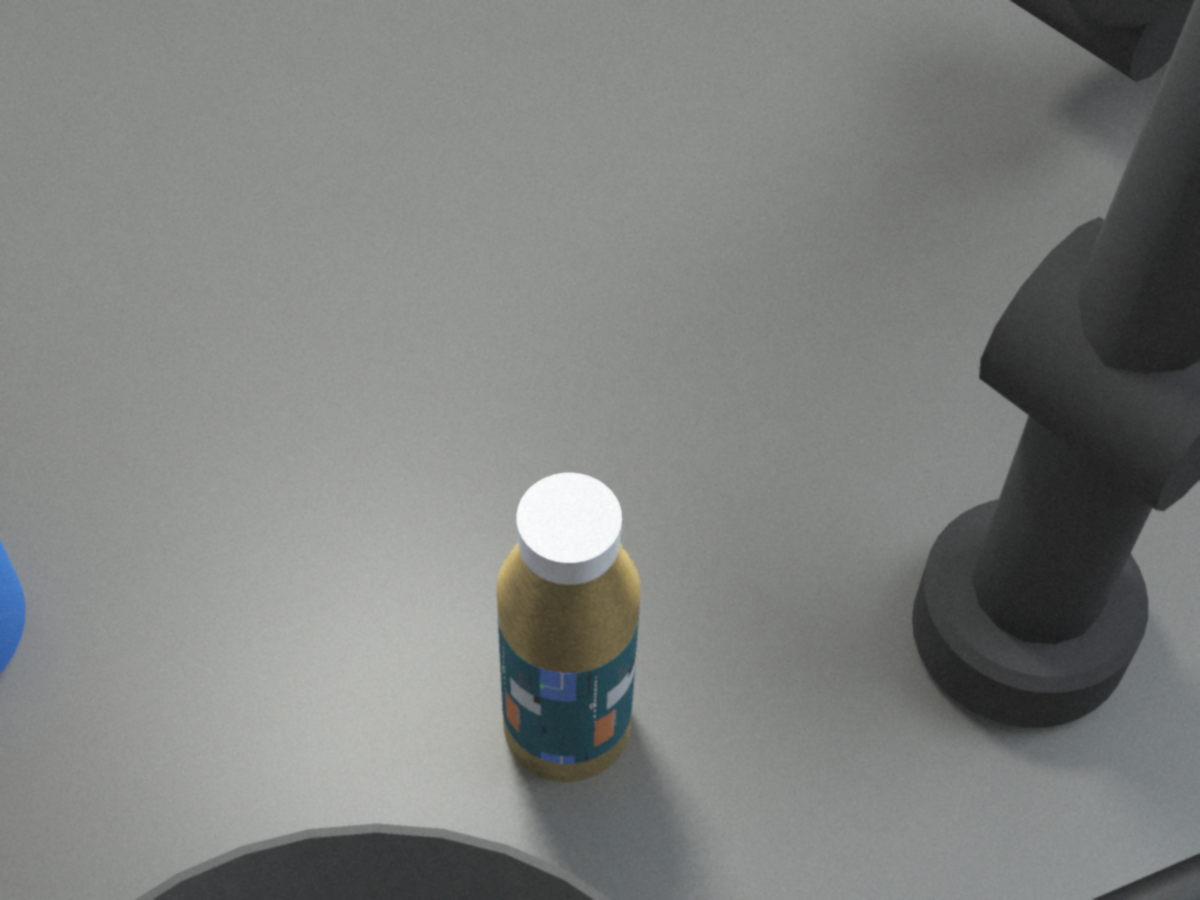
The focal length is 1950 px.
Along the viewing direction, how far away is the surface at x=310, y=163?
(A) 140 in (B) 32 in (C) 67 in
(B) 32 in
is the bottle at pixel x=568, y=631 closer than 40 in to the camera
(A) No (B) Yes
(B) Yes
Which is further into the scene, the surface at x=447, y=874 or the surface at x=501, y=195?
(A) the surface at x=501, y=195 (B) the surface at x=447, y=874
(A) the surface at x=501, y=195
Based on this photo, what's the distance between the surface at x=495, y=894 and the bottle at pixel x=568, y=631?
(A) 7 in (B) 4 in (C) 12 in
(B) 4 in
What depth does the camera see the surface at x=1041, y=579 at?
(A) 39 in (B) 25 in
(B) 25 in
